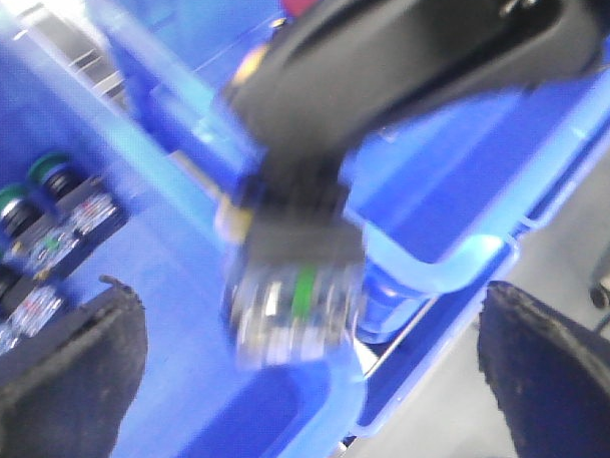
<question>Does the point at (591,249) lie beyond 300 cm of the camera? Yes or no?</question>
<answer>No</answer>
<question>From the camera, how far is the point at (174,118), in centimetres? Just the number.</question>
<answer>30.6</answer>
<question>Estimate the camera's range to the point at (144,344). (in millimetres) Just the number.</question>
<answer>116</answer>
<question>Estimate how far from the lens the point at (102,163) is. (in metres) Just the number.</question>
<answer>0.338</answer>
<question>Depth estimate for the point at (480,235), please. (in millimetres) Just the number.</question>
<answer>265</answer>
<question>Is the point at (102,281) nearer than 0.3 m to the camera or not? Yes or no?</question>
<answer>No</answer>
